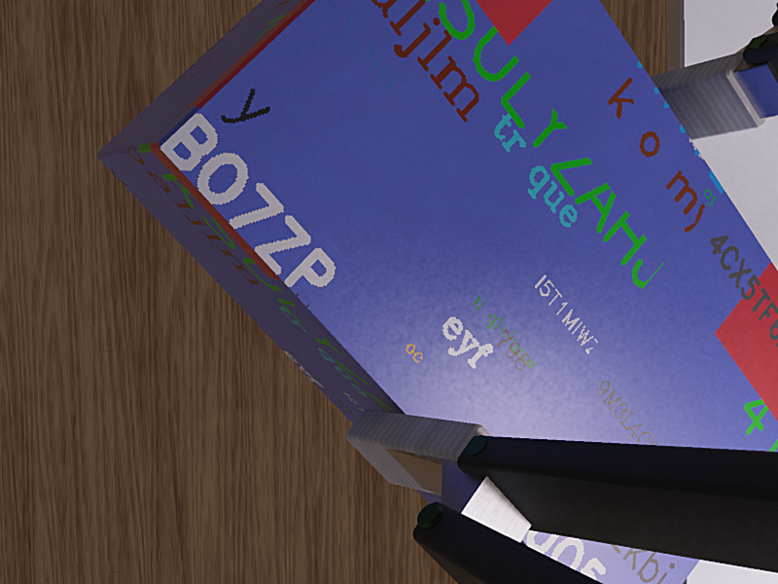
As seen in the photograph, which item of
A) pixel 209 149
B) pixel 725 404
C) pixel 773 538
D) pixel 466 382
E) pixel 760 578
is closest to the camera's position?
pixel 773 538

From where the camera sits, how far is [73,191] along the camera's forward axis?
149.5cm

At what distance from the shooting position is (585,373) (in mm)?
227

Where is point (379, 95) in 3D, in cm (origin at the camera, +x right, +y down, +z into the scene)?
(-0.2, -3.8, 19.8)

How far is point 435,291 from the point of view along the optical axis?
20.8 centimetres

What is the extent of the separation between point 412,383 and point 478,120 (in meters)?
0.056

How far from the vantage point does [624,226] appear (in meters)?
0.228

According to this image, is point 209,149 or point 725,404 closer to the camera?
point 209,149

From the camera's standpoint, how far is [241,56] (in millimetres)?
192

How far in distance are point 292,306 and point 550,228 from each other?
0.059 m

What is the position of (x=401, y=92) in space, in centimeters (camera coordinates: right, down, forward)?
(0.2, -3.9, 20.0)

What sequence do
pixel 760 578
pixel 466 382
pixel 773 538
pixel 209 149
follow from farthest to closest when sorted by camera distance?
pixel 760 578 > pixel 466 382 > pixel 209 149 > pixel 773 538

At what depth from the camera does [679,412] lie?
0.240m

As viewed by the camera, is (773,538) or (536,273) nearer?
(773,538)

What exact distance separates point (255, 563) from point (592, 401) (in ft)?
4.517

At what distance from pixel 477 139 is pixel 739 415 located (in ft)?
0.329

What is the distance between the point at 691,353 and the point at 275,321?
0.099m

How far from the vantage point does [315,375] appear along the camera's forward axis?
0.250 metres

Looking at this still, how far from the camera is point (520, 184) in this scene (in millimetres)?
215

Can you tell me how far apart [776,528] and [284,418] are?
140.6cm

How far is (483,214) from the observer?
0.693 feet

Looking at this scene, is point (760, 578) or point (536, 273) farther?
point (760, 578)

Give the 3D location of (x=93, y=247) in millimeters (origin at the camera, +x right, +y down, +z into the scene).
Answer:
(-438, -66, 1500)
